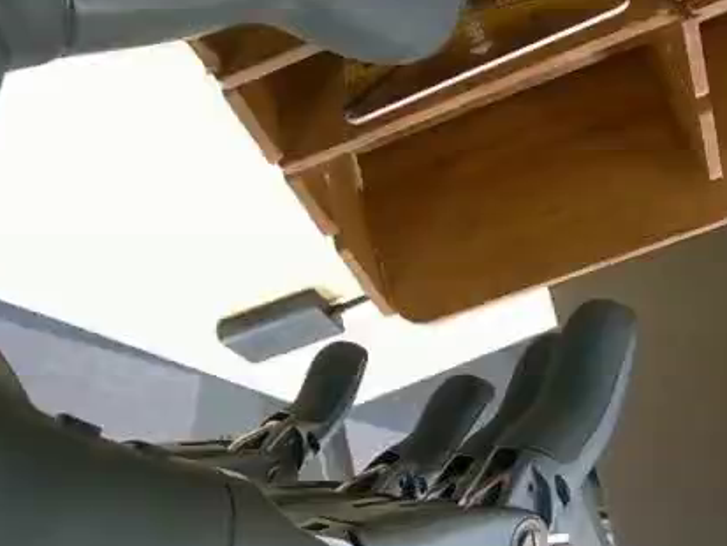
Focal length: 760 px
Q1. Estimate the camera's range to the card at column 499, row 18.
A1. about 14.7 centimeters

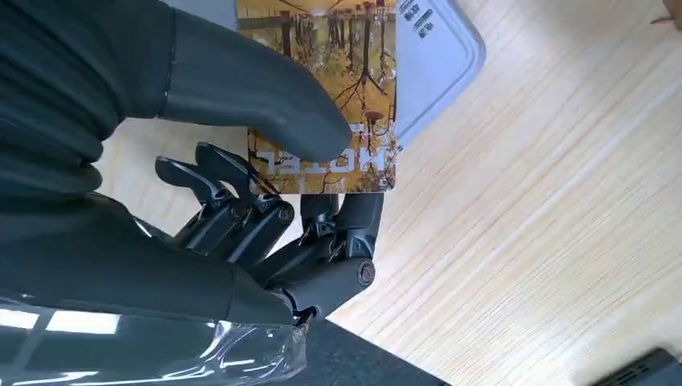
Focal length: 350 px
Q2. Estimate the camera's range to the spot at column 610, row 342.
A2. about 25.9 centimeters

